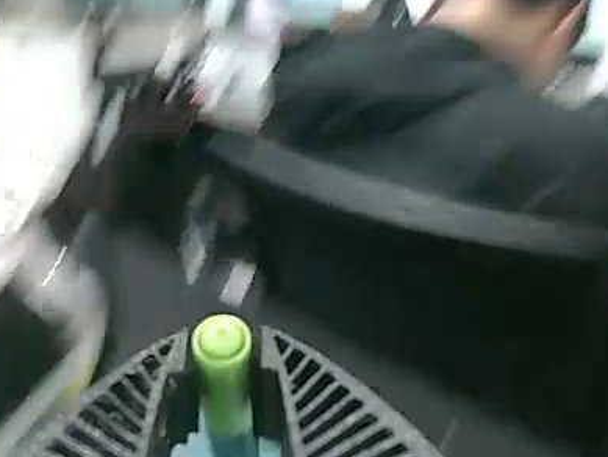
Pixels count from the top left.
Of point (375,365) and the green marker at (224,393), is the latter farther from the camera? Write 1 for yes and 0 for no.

0

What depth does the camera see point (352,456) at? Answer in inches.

3.9 in or so.

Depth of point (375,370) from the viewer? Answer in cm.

It's about 49.7 cm away.

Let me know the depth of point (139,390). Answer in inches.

4.3 in or so.

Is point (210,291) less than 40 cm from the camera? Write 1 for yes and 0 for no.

0

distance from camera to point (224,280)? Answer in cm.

59.9 cm.

